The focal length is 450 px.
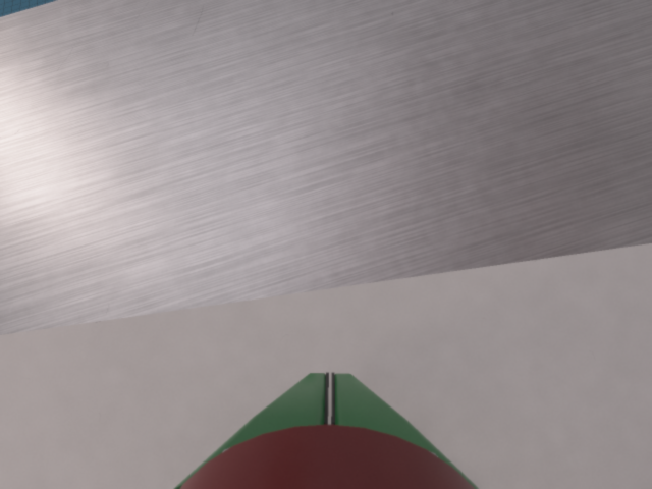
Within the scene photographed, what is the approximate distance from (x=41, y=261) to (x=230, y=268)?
9.1cm

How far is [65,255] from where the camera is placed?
0.674ft

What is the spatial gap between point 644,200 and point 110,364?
8.76 inches

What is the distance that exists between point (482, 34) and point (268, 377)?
8.04 inches

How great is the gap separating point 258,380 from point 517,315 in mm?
98

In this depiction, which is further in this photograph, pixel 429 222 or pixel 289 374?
pixel 429 222

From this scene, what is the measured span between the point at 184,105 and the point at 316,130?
0.251ft

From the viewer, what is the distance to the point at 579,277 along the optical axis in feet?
0.554

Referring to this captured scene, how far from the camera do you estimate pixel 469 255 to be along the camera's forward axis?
17.9 centimetres

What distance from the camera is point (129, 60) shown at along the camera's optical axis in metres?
0.266

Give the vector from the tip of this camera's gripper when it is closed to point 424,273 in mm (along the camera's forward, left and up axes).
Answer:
(24, -37, 34)

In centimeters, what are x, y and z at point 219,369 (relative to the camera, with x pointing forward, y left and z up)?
(17.0, 4.0, -4.7)

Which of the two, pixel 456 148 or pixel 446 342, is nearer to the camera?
pixel 446 342

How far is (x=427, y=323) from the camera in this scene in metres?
0.168

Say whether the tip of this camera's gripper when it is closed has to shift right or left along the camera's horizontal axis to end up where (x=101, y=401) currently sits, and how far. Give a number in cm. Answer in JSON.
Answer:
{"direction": "left", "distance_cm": 8.7}

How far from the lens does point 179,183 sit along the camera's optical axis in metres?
0.216

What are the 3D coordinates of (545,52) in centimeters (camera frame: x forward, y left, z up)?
(22.5, -11.0, 9.6)

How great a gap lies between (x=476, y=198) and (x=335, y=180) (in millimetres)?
62

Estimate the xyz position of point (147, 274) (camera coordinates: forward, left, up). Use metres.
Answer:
(0.195, 0.078, -0.013)

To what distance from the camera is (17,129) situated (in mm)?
250

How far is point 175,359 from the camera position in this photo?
6.87 inches

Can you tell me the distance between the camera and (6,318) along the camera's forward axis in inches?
7.63

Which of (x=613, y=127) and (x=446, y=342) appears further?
(x=613, y=127)

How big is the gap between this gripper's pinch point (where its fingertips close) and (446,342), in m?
0.045
